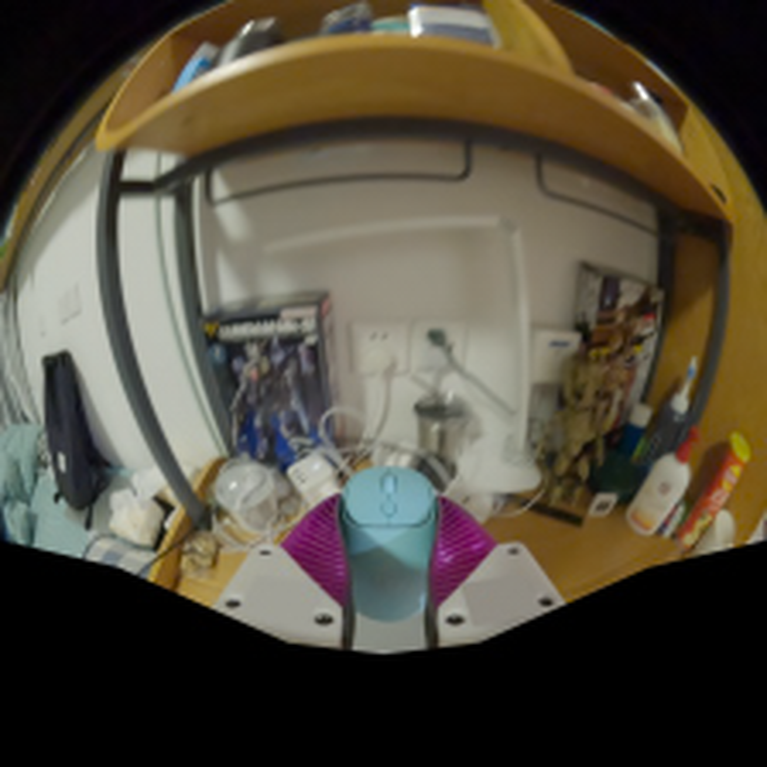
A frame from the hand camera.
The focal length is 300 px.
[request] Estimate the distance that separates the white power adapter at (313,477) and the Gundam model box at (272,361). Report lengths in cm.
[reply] That's roughly 18.3 cm.
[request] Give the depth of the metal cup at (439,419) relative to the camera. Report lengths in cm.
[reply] Around 43.8 cm.
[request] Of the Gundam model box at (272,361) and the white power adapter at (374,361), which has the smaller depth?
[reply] Pretty sure it's the Gundam model box.
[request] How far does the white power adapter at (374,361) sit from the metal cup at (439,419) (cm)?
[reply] It's about 13.6 cm.
